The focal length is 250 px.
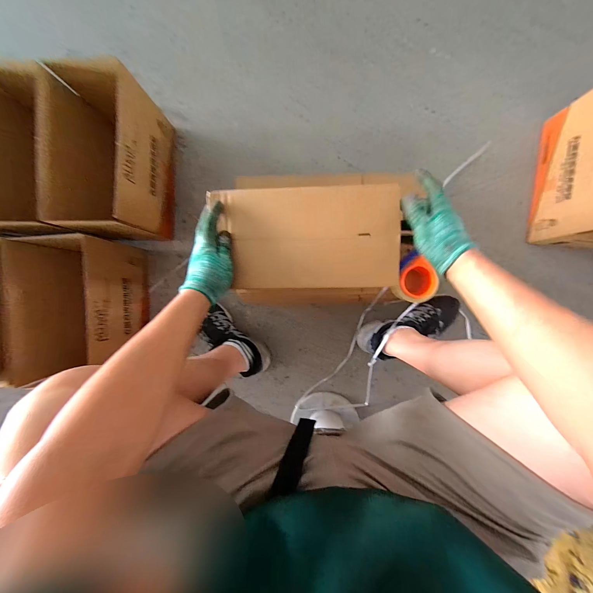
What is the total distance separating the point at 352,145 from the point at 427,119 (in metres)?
0.226

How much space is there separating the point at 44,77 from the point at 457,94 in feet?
3.288

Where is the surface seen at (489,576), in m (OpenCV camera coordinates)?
(0.160, 0.232, 0.207)

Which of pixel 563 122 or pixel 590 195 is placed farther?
pixel 563 122

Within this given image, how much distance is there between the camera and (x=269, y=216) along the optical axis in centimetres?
43.8

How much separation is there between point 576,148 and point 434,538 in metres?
0.853

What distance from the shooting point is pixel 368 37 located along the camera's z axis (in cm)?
70.2

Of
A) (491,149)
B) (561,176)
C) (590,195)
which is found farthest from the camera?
(491,149)

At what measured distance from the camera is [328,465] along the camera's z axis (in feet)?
1.163

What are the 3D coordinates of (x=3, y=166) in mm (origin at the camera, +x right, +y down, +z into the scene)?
(-766, -339, 652)

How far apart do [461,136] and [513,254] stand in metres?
0.361

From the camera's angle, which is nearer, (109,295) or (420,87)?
(109,295)

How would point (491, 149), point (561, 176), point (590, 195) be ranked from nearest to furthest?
point (590, 195) < point (561, 176) < point (491, 149)

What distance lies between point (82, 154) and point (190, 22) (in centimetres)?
54.4

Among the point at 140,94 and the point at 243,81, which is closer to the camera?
the point at 140,94

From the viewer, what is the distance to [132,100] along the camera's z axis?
568 millimetres

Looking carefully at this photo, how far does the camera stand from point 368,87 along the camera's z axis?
0.708 metres

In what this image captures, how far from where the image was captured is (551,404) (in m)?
0.259

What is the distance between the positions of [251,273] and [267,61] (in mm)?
727

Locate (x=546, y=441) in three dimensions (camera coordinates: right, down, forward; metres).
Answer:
(0.292, 0.170, 0.292)

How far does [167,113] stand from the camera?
2.392 ft

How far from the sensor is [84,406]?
0.751 ft

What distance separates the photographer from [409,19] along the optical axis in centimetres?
70.5
